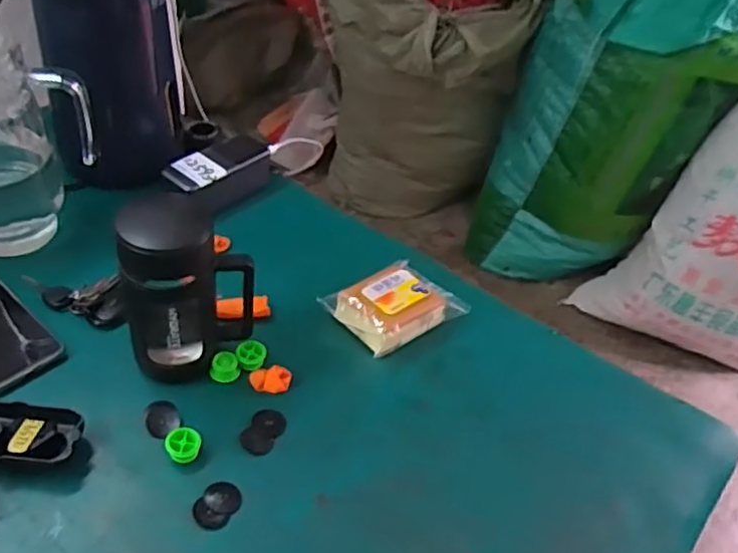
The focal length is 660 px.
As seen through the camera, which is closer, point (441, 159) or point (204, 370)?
point (204, 370)

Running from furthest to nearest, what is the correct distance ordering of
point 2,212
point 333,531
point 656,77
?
point 656,77 → point 2,212 → point 333,531

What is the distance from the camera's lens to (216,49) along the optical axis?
2.159m

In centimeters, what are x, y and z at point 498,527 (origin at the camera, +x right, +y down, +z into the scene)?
(10.0, 19.6, 50.5)

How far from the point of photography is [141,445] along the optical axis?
0.521 m

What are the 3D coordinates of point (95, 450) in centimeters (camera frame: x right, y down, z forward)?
(-22.6, 14.4, 51.1)

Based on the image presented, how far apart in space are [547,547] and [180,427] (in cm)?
30.9

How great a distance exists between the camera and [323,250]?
72.6 cm

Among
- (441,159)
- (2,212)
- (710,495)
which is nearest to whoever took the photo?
(710,495)

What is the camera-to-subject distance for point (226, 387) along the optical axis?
0.581 metres

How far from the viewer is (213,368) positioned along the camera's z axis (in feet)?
1.914

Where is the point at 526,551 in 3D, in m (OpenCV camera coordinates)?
(0.119, 0.210, 0.493)

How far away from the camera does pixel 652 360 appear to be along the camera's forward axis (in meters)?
1.676

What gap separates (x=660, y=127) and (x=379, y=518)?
133.7cm

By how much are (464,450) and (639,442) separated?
6.34 inches

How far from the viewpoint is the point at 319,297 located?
664 mm

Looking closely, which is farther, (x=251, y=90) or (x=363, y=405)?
(x=251, y=90)

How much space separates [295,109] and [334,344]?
67.56 inches

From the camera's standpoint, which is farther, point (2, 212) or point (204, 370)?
point (2, 212)

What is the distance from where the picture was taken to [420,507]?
0.516m

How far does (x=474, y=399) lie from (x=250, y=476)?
0.707 feet

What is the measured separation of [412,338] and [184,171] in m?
0.326

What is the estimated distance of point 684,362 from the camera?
1695 mm
